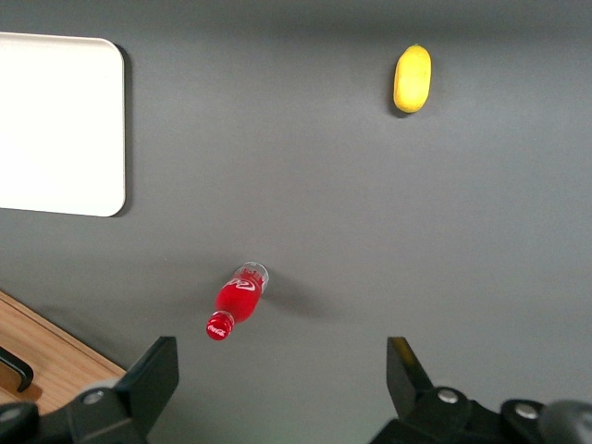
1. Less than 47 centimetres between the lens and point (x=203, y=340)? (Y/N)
N
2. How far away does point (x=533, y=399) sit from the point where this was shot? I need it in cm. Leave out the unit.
59.5
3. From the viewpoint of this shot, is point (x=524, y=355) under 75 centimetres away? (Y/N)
Y
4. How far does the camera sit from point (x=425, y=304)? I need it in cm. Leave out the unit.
57.7
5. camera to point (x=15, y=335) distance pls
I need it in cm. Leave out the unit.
56.1
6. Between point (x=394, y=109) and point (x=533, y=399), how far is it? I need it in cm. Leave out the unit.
53.5
